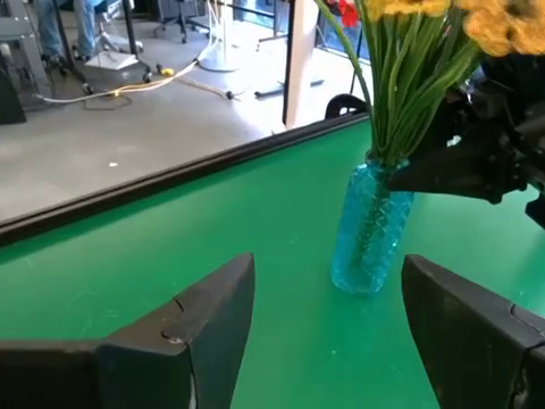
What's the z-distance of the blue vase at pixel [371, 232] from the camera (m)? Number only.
0.292
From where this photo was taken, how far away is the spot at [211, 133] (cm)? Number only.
246.4
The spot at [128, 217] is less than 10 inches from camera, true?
no
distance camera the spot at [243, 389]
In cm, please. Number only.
26.8
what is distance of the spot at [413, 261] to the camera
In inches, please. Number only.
3.7
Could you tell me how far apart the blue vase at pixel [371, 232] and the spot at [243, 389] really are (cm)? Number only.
15.4
